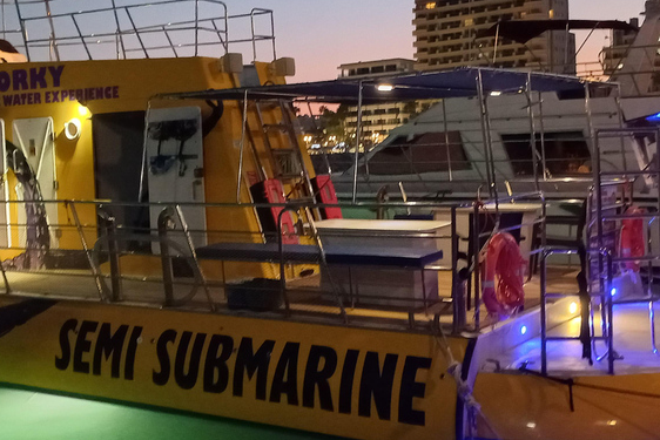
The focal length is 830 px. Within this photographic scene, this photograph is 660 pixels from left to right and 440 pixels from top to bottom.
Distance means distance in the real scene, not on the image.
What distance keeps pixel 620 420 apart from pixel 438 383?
1.05 meters

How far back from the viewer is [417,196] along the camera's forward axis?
11077mm

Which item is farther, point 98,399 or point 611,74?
point 611,74

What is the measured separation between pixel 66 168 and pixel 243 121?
7.52ft

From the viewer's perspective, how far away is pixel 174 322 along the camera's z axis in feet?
19.9

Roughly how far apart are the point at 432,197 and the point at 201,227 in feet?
15.6

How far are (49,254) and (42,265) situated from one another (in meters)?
0.14

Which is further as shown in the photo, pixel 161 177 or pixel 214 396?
pixel 161 177

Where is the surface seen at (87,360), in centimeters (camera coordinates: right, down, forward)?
(-188, 109, 637)

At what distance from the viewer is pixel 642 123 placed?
37.4 ft

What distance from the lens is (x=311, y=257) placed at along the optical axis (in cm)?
550

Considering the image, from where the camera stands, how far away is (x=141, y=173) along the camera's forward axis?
723 centimetres

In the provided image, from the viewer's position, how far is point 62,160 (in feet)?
25.7

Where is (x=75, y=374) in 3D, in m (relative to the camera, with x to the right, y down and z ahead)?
(-1.99, 1.22, 6.43)

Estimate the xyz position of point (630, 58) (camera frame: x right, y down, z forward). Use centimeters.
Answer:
(521, -282, 1460)

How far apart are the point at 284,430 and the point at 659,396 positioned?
2.38 meters

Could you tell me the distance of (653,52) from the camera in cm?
1500

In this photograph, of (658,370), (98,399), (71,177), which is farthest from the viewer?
(71,177)

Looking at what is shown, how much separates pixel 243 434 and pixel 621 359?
2.59m

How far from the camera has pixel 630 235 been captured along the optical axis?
663cm

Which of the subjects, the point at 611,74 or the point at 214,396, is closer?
the point at 214,396

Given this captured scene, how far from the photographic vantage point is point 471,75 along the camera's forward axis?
5476 millimetres

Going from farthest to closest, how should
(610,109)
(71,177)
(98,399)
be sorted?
1. (610,109)
2. (71,177)
3. (98,399)
